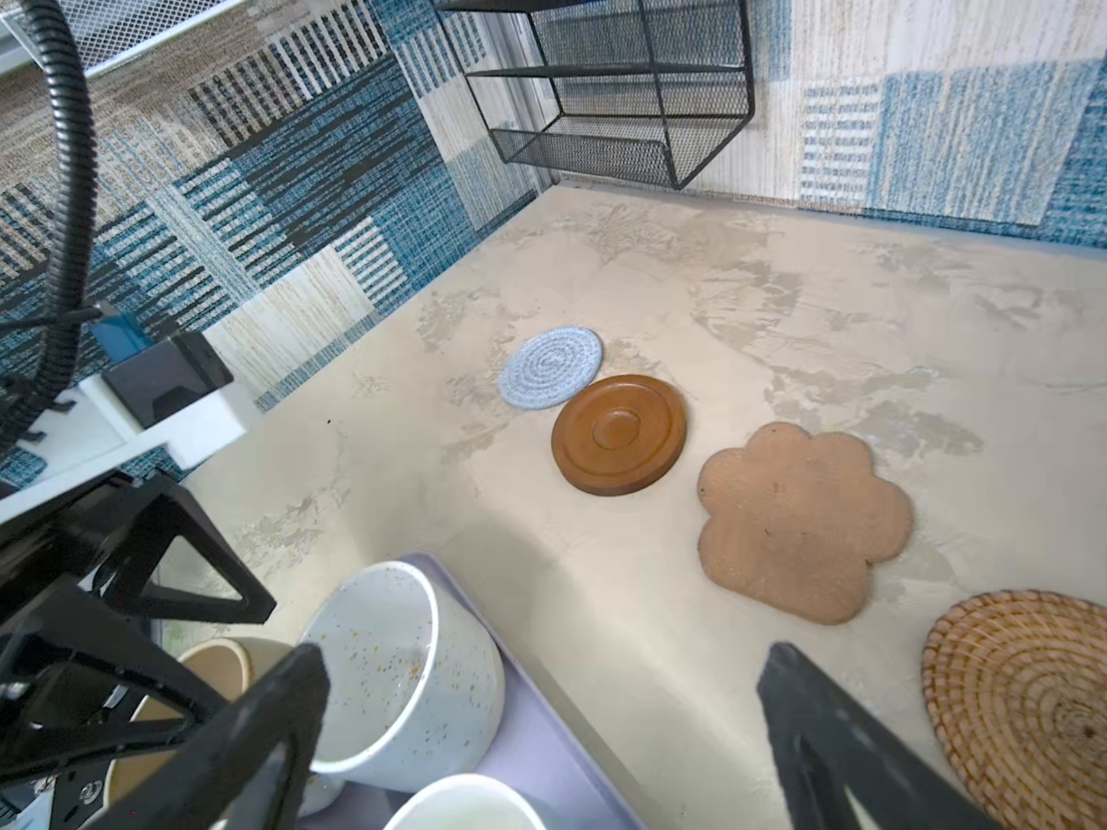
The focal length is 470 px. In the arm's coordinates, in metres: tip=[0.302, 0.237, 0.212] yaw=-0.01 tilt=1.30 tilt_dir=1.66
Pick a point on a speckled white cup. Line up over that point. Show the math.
Speckled white cup: at (382, 615)
Going straight down, the gripper lands at: (679, 826)
Offset right in the image ≈ -0.149 m
Offset up in the image ≈ 0.094 m
Image right, in the arm's axes = (cos(yaw), sin(yaw)) = (cos(-0.01), sin(-0.01)) = (1.000, -0.010)
Image up, in the arm's axes = (-sin(yaw), cos(yaw)) = (0.010, 1.000)
Move = offset right · image right + offset up · image up = -0.149 · (1.000, -0.010) + 0.094 · (0.010, 1.000) = (-0.148, 0.095) m
Goal = tip + move = (0.302, 0.237) + (-0.148, 0.095) = (0.154, 0.332) m
Length of the move = √((-0.148)² + 0.095²) = 0.176 m
Lined up before the move (within 0.02 m)? 0.176 ≥ 0.02, so no
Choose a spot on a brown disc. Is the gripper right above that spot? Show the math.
Brown disc: at (618, 434)
Going straight down, the gripper lands at: (679, 826)
Offset right in the image ≈ 0.003 m
Offset up in the image ≈ 0.229 m
Image right, in the arm's axes = (cos(yaw), sin(yaw)) = (cos(-0.01), sin(-0.01)) = (1.000, -0.010)
Image up, in the arm's axes = (-sin(yaw), cos(yaw)) = (0.010, 1.000)
Move = offset right · image right + offset up · image up = 0.003 · (1.000, -0.010) + 0.229 · (0.010, 1.000) = (0.005, 0.229) m
Goal = tip + move = (0.302, 0.237) + (0.005, 0.229) = (0.307, 0.466) m
Length of the move = √(0.005² + 0.229²) = 0.229 m
Lined up (within 0.02 m)? 0.229 ≥ 0.02, so no
